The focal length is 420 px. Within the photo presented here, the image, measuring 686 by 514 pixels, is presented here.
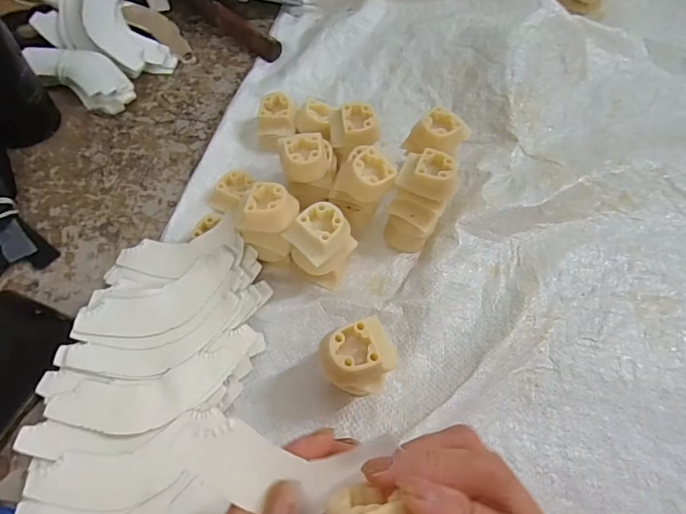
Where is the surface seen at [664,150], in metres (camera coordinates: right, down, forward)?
(0.332, -0.110, 0.439)

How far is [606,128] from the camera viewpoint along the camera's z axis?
46.8cm

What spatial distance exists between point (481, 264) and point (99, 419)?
311 mm

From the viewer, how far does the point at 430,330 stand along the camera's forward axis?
33.5 cm

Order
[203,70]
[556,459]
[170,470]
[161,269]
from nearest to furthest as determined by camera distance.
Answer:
[170,470], [556,459], [161,269], [203,70]

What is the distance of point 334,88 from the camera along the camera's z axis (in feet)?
1.529

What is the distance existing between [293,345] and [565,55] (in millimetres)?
446

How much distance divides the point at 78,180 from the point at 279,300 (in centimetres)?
22.7

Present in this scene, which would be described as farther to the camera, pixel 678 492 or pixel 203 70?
pixel 203 70

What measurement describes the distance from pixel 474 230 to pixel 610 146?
7.69 inches

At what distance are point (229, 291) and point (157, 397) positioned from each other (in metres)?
0.087

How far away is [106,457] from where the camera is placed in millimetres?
268

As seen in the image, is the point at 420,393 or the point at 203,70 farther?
the point at 203,70

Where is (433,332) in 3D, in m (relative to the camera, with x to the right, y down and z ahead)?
(0.071, 0.060, 0.335)

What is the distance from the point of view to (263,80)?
1.515 ft

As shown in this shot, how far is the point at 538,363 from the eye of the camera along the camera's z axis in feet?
1.088

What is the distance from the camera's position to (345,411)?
1.000 feet

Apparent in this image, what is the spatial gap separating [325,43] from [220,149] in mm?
185

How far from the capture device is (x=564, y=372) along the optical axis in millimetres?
329

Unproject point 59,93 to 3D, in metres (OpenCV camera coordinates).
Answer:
(-0.292, -0.169, 0.437)

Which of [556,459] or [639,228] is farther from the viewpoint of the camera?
[639,228]

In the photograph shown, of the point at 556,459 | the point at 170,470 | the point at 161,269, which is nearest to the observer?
the point at 170,470

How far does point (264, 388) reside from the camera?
308 mm
